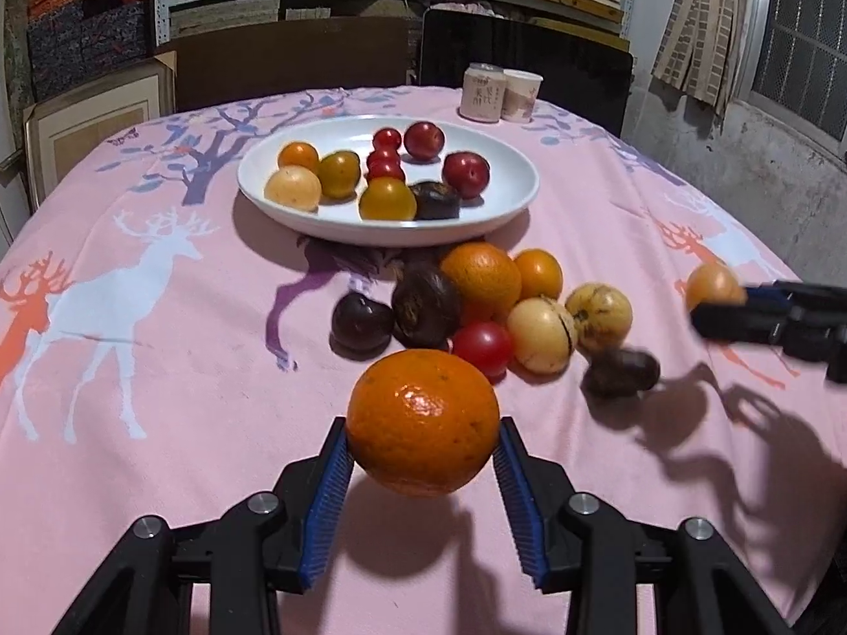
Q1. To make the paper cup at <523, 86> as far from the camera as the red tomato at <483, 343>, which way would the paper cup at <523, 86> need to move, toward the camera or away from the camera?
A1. Toward the camera

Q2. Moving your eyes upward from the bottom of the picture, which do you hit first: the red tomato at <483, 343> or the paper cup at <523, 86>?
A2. The red tomato

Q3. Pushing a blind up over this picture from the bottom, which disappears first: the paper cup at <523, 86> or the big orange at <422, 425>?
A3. The big orange

